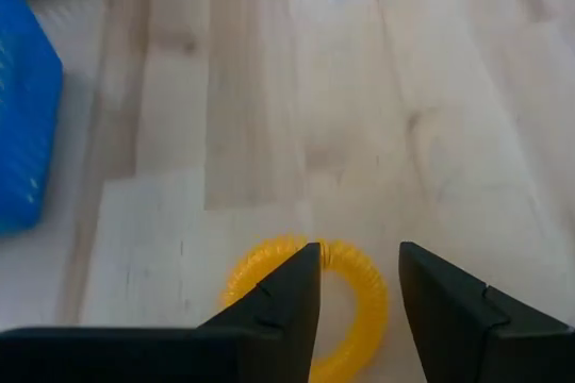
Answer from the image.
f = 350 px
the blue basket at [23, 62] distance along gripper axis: 5 centimetres.
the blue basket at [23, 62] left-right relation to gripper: Left.
